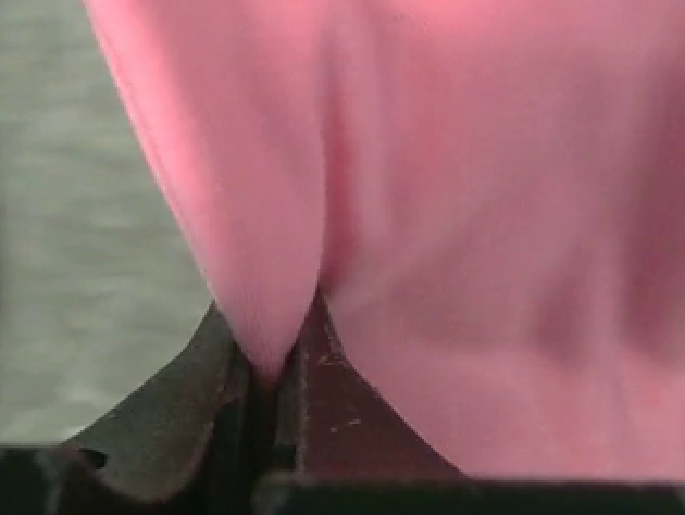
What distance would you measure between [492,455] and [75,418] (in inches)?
4.82

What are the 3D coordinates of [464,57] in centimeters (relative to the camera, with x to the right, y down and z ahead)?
(2.0, -3.2, 13.7)

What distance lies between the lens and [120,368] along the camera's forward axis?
0.227 meters

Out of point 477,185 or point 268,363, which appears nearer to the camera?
point 268,363

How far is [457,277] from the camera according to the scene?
0.531ft

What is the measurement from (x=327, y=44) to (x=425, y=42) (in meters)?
0.016

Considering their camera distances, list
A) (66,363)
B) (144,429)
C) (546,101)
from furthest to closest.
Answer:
(66,363)
(546,101)
(144,429)

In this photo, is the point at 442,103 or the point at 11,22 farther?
the point at 11,22

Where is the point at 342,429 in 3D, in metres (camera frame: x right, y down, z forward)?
(0.000, 0.017, 0.087)

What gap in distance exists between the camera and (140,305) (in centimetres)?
21.2

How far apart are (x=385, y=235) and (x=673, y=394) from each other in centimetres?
6.5

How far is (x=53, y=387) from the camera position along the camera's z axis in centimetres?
23.7

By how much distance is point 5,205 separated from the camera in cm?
20.2

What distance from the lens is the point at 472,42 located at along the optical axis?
0.136m

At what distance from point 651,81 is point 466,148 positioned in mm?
31

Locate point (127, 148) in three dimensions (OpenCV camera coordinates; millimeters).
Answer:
(-48, -24, 186)

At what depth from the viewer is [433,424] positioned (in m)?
0.183

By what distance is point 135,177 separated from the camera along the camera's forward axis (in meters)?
0.190

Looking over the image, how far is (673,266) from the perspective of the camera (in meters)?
0.154

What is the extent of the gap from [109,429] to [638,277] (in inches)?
4.15

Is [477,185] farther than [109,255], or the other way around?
[109,255]

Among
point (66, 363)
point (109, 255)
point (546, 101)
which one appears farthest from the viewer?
point (66, 363)

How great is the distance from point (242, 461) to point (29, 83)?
12.8 cm
